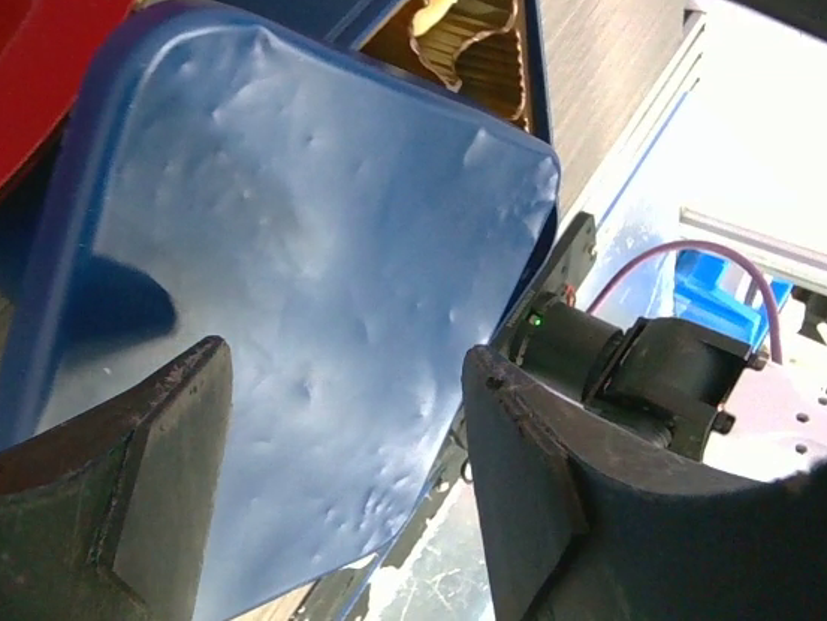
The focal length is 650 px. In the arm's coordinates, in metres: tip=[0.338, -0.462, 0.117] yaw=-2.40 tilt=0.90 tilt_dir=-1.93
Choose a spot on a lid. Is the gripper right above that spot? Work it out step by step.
Lid: pixel (299, 208)
Spot straight below the gripper: (275, 307)
Error right in the image ≈ 0.007 m
Error up in the image ≈ 0.024 m
Image right, in the arm's axes = (cos(yaw), sin(yaw)) = (cos(-2.40), sin(-2.40)) = (-0.737, -0.675)
Image up, in the arm's axes = (-sin(yaw), cos(yaw)) = (0.675, -0.737)
Move = error right · image right + error up · image up = 0.007 · (-0.737, -0.675) + 0.024 · (0.675, -0.737) = (0.011, -0.022) m
Goal = tip + move = (0.338, -0.462) + (0.011, -0.022) = (0.349, -0.484) m
Length of the move = √(0.011² + (-0.022)²) = 0.025 m
Lined up (within 0.02 m)? 0.025 ≥ 0.02, so no
